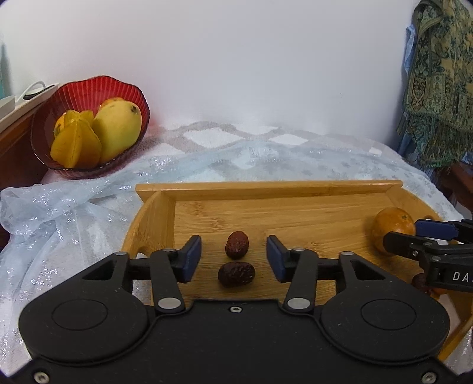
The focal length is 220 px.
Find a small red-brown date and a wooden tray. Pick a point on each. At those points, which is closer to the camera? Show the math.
Small red-brown date: pixel (233, 273), depth: about 16.0 cm
Wooden tray: pixel (327, 218), depth: about 23.7 cm
Compare the depths: 16.0 < 23.7
Closer to the camera: small red-brown date
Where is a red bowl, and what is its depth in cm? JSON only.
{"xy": [87, 94], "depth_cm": 33.3}
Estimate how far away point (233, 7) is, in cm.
34.5
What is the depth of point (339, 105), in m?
0.53
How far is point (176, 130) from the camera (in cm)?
43.4
